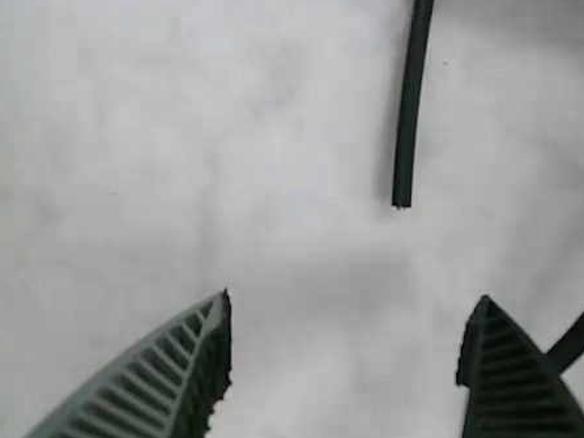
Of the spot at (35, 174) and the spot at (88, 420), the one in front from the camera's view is the spot at (88, 420).
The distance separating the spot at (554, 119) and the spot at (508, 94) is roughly 0.010 m.
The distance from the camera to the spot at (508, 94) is 0.125 m.
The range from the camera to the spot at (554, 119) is 0.125 m.
